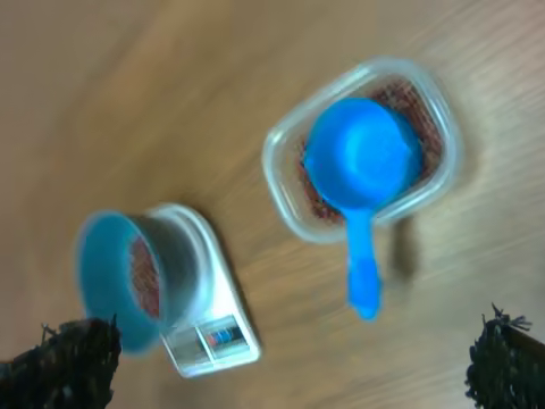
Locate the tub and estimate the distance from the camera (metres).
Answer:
(281, 181), 0.339 metres

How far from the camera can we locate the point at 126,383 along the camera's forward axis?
627mm

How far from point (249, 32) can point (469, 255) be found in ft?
1.107

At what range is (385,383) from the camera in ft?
1.200

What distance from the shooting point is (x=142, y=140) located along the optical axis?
0.554 meters

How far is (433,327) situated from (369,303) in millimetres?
90

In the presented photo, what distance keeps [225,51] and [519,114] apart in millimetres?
328

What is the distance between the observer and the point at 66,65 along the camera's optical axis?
1.870 ft

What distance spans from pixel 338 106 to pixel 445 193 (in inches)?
4.94

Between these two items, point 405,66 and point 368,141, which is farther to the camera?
point 368,141

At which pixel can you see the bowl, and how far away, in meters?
(100, 267), 0.498 meters

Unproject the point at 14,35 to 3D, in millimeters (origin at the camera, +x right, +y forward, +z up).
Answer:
(-329, 494, 216)

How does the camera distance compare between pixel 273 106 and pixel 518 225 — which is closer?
pixel 518 225

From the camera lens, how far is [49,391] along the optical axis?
73mm

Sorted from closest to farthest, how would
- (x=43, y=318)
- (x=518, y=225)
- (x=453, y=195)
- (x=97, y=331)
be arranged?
1. (x=97, y=331)
2. (x=518, y=225)
3. (x=453, y=195)
4. (x=43, y=318)

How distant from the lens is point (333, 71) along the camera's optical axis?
14.65 inches

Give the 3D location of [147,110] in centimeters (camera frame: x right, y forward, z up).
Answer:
(-17.9, 54.3, 13.5)

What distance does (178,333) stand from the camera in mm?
511

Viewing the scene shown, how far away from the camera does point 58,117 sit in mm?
672
